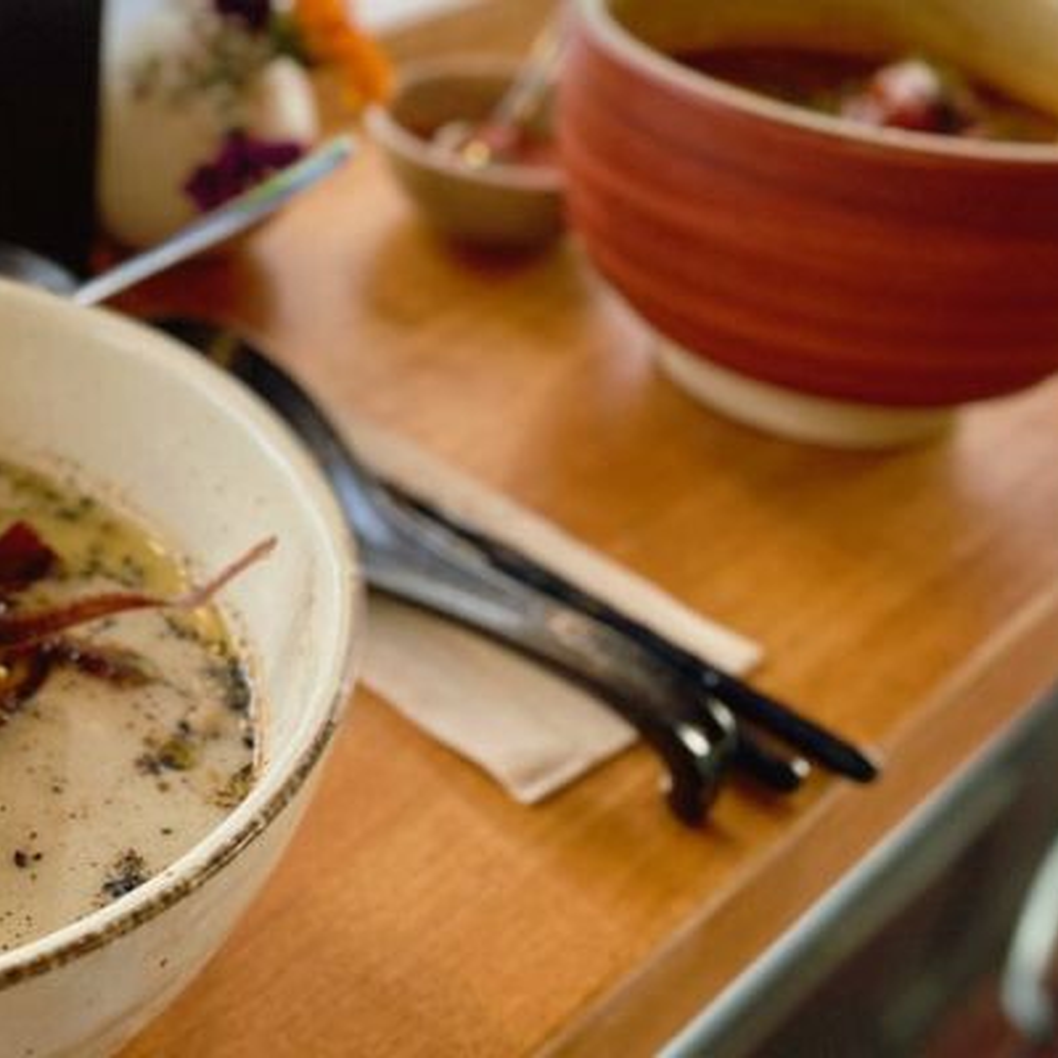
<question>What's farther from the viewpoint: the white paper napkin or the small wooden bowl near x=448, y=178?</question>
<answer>The small wooden bowl.</answer>
